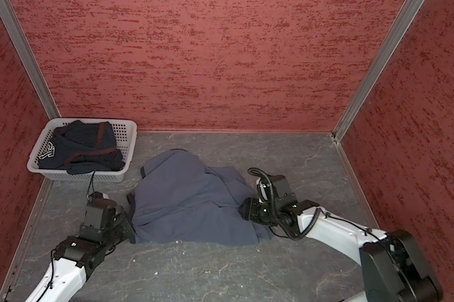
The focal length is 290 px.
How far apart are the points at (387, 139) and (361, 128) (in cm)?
15.3
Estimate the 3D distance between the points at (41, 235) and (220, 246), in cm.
58.3
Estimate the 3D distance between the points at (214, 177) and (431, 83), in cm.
69.9
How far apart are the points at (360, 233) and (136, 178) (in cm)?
75.9
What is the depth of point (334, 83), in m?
1.091
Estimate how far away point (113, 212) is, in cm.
65.4
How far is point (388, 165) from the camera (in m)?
0.981
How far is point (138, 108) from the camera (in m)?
1.177
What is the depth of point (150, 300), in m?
0.814
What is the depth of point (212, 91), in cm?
110.5
